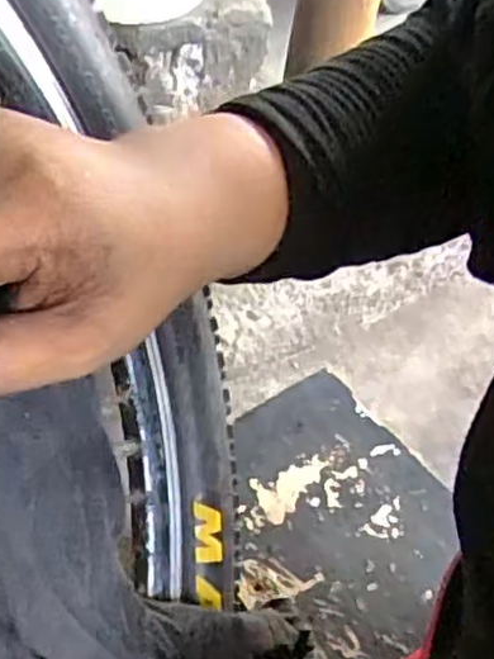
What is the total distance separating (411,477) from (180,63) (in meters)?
0.547

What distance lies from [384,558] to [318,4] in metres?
0.975

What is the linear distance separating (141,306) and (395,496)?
2.386 ft

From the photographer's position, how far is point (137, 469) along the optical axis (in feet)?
1.334

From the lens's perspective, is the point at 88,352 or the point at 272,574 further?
the point at 272,574

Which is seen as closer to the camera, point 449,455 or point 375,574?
point 375,574

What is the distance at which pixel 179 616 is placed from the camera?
0.382m

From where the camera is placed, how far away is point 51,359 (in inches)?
8.41

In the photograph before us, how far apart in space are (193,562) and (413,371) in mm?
1363

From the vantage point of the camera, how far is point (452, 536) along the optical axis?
0.874 metres

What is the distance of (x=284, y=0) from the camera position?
2251 mm

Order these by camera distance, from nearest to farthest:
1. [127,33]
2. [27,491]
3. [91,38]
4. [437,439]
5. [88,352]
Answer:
1. [88,352]
2. [27,491]
3. [91,38]
4. [127,33]
5. [437,439]

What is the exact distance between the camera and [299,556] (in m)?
0.836

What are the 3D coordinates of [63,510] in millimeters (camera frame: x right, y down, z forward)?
(-66, 65, 285)

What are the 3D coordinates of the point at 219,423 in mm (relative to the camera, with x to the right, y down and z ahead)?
(-15, 52, 437)

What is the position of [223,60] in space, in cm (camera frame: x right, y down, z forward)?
(-2.9, -31.9, 99.0)

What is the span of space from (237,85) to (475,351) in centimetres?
94.6

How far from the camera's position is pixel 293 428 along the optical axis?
0.931 metres

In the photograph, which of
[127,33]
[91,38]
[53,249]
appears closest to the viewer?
[53,249]

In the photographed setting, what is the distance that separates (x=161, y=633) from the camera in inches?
14.59

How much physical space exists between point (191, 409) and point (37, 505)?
0.160m

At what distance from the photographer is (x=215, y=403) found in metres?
0.436

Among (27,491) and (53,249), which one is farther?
(27,491)
